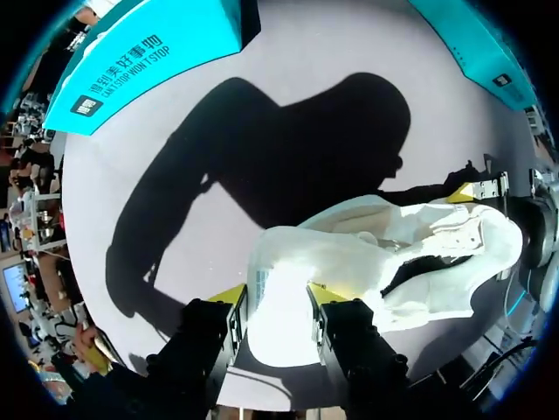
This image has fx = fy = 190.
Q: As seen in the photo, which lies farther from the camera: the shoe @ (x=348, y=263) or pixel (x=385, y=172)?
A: Pixel (x=385, y=172), I'd say.
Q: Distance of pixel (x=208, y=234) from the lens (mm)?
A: I'd estimate 195 millimetres.
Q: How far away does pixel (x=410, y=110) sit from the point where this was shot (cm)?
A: Its depth is about 15.7 centimetres.
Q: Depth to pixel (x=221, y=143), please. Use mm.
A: Roughly 184 millimetres.
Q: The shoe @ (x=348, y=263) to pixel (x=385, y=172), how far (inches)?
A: They're about 4.5 inches apart.
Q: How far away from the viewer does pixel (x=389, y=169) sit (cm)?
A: 16.9 centimetres, roughly.
